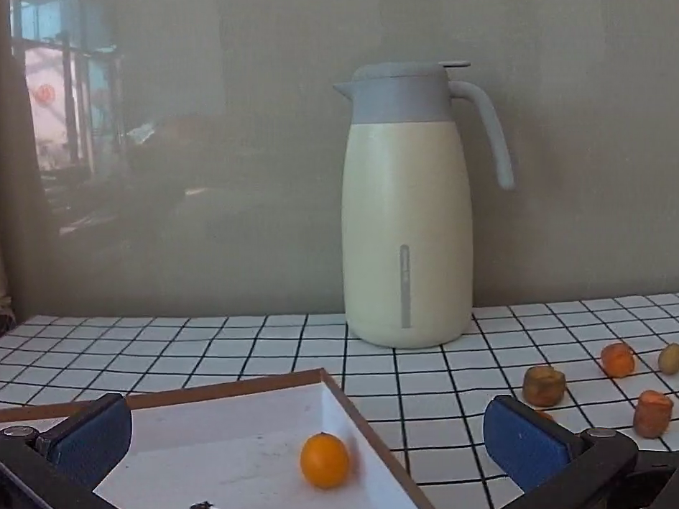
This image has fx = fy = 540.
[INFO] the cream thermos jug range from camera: 484 mm
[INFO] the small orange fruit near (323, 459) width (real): 30 mm
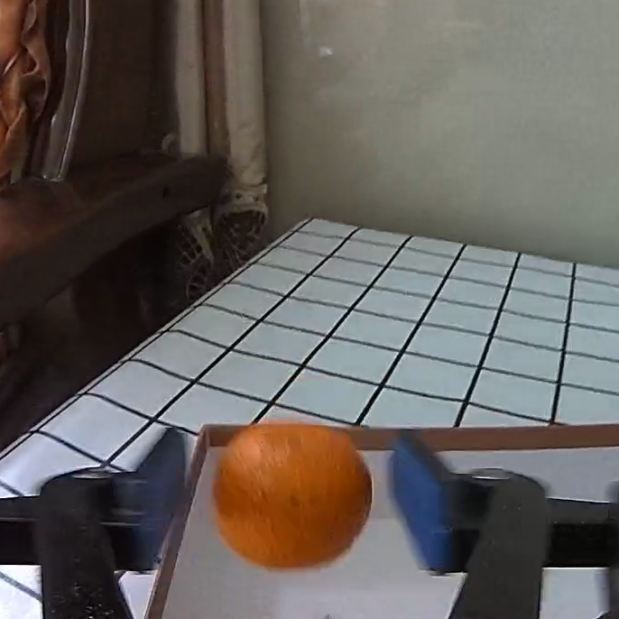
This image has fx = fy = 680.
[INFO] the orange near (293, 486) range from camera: 129 mm
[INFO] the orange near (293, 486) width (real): 33 mm
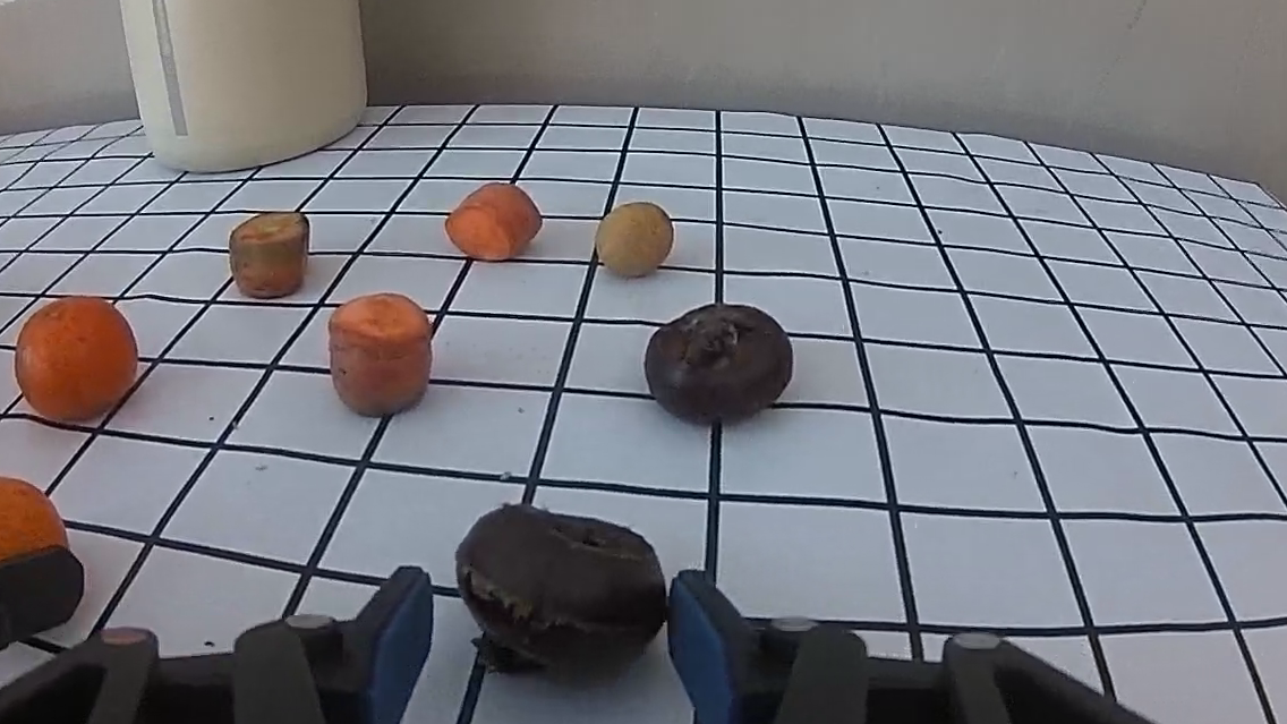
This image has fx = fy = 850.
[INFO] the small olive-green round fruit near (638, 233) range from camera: 293 mm
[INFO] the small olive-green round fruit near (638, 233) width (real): 27 mm
